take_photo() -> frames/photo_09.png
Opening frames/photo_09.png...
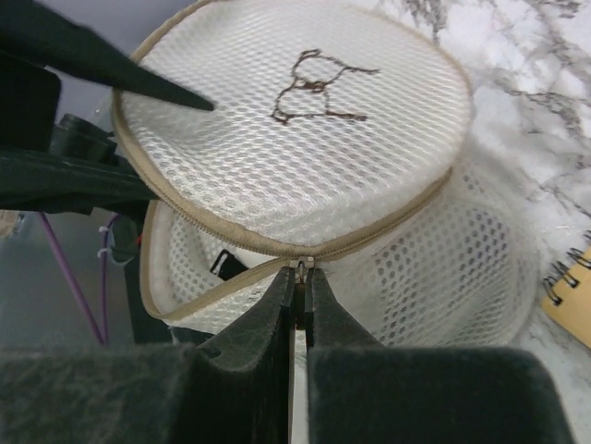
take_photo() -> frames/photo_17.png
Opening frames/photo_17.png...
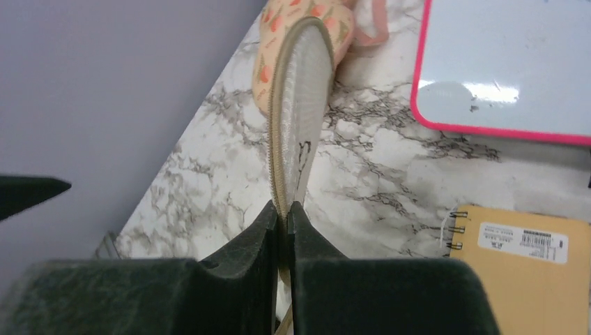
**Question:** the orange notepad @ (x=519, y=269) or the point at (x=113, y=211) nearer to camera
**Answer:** the orange notepad @ (x=519, y=269)

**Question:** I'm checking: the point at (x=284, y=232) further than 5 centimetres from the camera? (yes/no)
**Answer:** yes

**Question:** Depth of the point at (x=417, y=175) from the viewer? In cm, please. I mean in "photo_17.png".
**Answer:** 28.8 centimetres

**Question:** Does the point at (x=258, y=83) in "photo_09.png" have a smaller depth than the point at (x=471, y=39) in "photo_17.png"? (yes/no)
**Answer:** yes

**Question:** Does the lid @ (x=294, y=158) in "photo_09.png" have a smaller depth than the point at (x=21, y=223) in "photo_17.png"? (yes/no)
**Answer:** yes

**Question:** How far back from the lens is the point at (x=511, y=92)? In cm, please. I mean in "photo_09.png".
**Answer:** 25.5 centimetres

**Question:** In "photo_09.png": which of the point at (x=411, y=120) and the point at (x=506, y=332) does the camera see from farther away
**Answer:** the point at (x=506, y=332)

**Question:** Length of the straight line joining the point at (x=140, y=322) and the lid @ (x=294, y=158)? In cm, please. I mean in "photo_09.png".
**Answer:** 35.9 centimetres

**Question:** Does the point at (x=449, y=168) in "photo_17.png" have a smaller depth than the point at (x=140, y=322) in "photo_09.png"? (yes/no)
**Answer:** yes

